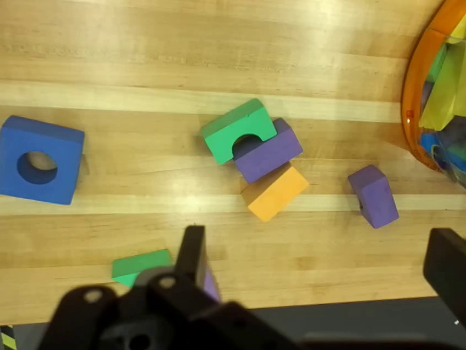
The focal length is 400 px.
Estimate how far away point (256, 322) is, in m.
0.090
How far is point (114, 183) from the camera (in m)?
0.477
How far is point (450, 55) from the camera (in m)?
0.440
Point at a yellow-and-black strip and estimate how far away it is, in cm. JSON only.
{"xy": [14, 348], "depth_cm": 174.2}
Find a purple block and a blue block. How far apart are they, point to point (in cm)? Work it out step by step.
Purple block: at (261, 157), depth ≈ 45.6 cm
Blue block: at (28, 135), depth ≈ 40.1 cm
Gap in the image plane ≈ 23.3 cm
Depth gap = 45.6 - 40.1 = 5.5 cm
Straight-line distance = √(gap in the image plane² + depth gap²) = √(23.3² + 5.5²) = 23.9 cm
